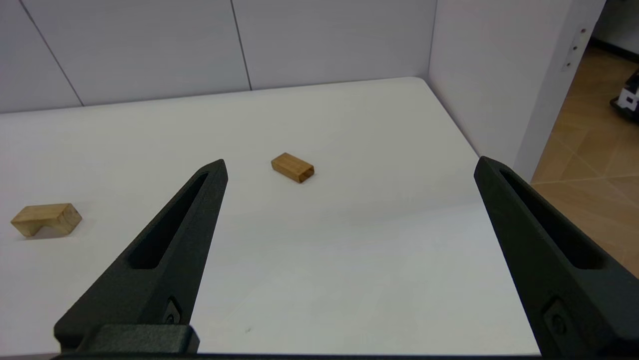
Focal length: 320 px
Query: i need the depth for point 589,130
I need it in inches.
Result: 75.2 inches.
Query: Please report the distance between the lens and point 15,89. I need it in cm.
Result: 66.3 centimeters.
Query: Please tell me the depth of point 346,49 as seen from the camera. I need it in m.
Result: 0.630 meters.
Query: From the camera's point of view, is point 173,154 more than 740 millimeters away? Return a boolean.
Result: False
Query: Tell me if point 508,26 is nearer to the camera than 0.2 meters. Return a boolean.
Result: False
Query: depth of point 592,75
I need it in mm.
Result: 2467 millimeters.
